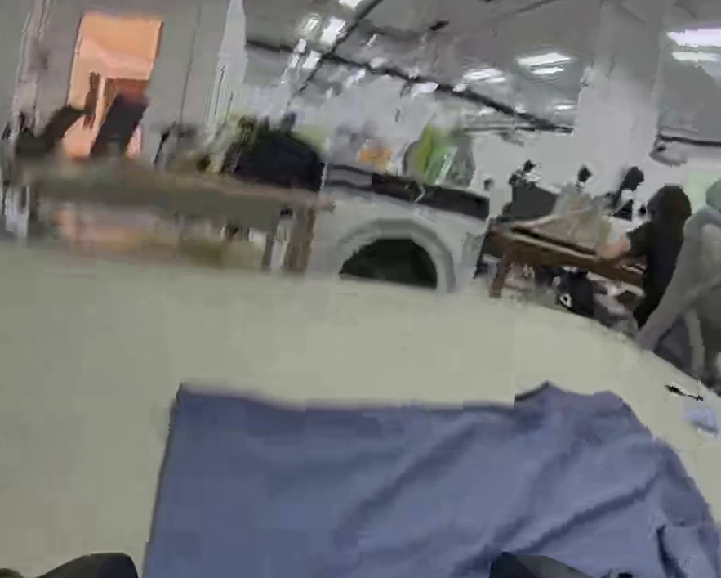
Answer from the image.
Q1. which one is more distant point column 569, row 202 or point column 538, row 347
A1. point column 569, row 202

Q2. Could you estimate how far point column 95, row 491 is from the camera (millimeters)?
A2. 298 mm

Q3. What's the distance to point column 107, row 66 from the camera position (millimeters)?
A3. 5073 mm

